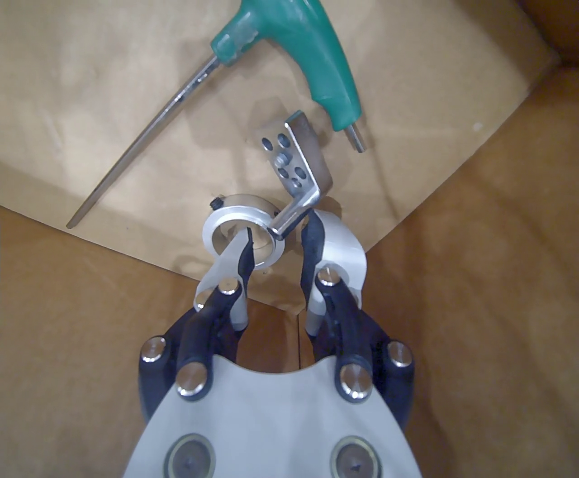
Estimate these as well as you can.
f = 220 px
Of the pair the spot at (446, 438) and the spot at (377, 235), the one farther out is the spot at (377, 235).
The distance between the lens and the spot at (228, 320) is 7.6 cm.
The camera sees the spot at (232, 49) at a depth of 7.3 cm.
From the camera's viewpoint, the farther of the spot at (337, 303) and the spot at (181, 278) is the spot at (181, 278).
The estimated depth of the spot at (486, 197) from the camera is 8.9 cm.
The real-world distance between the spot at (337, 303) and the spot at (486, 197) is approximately 8.3 cm.
